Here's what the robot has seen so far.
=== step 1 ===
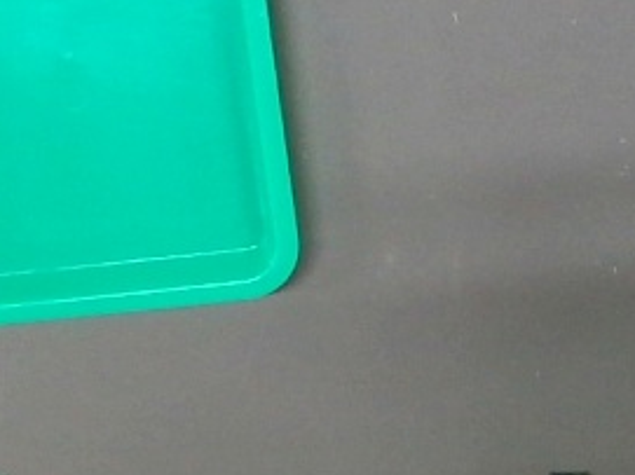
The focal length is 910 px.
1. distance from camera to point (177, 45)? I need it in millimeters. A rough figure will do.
560
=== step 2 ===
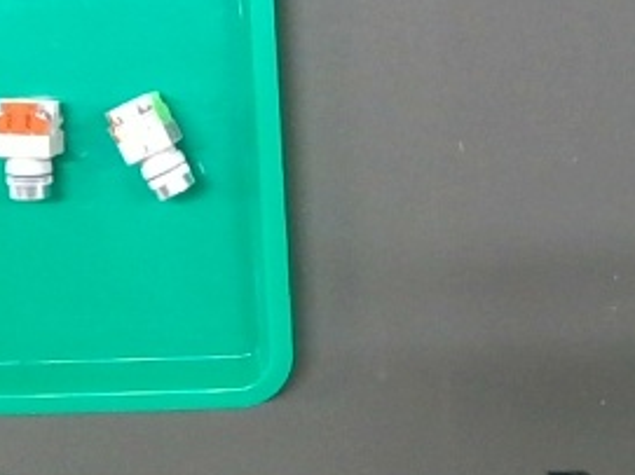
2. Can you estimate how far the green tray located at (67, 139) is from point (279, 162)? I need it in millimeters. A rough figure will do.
143
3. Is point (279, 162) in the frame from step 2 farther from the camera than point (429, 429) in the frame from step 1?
no
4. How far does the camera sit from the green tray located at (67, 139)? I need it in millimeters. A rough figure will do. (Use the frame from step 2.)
584
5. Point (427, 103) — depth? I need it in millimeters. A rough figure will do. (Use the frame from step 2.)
567
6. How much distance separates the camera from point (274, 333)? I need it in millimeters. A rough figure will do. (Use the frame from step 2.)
576
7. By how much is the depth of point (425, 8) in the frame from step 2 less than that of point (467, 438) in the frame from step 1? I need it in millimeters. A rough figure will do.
83
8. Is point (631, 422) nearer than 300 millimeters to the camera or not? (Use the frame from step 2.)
no
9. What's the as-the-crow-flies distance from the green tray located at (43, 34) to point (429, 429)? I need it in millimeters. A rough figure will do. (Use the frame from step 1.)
368
